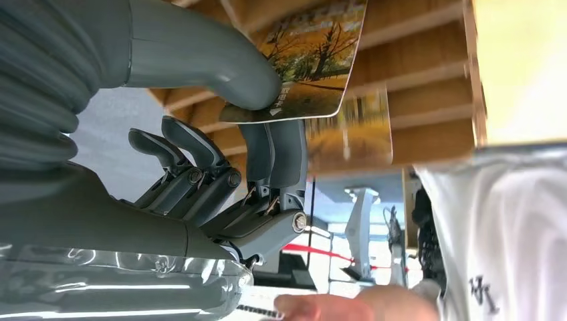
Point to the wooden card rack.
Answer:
(415, 73)

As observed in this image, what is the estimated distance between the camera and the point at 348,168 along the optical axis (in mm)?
180

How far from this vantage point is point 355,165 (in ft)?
0.58
